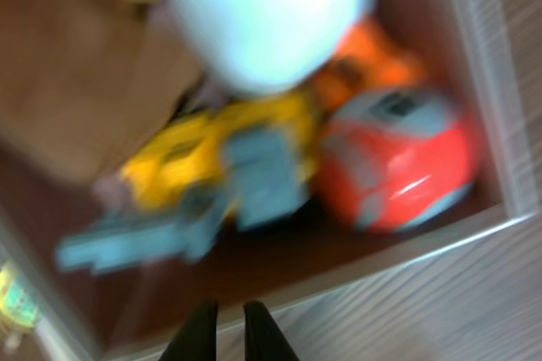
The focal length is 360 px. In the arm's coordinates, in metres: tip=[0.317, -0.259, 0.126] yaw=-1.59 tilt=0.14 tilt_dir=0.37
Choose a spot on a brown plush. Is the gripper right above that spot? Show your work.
Brown plush: at (70, 75)
Spot straight below the gripper: (239, 219)
Offset right in the picture ≈ -0.062 m
Offset up in the picture ≈ 0.060 m
Picture right, in the arm's axes = (cos(yaw), sin(yaw)) = (cos(-1.59), sin(-1.59)) = (-0.019, -1.000)
Picture up, in the arm's axes = (-sin(yaw), cos(yaw)) = (1.000, -0.019)
Move = offset right × picture right + offset up × picture up = -0.062 × (-0.019, -1.000) + 0.060 × (1.000, -0.019) = (0.061, 0.061) m
Goal = tip + move = (0.317, -0.259) + (0.061, 0.061) = (0.378, -0.198) m
Distance to move = √(0.061² + 0.061²) = 0.086 m
Lined up (within 0.02 m)? 0.086 ≥ 0.02, so no
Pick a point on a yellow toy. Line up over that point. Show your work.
Yellow toy: at (178, 162)
Spot straight below the gripper: (239, 219)
Offset right in the picture ≈ -0.026 m
Offset up in the picture ≈ 0.023 m
Picture right, in the arm's axes = (cos(yaw), sin(yaw)) = (cos(-1.59), sin(-1.59)) = (-0.019, -1.000)
Picture up, in the arm's axes = (-sin(yaw), cos(yaw)) = (1.000, -0.019)
Move = offset right × picture right + offset up × picture up = -0.026 × (-0.019, -1.000) + 0.023 × (1.000, -0.019) = (0.023, 0.026) m
Goal = tip + move = (0.317, -0.259) + (0.023, 0.026) = (0.340, -0.233) m
Distance to move = √(0.023² + 0.026²) = 0.035 m
Lined up to begin with (within 0.02 m)? 0.035 ≥ 0.02, so no
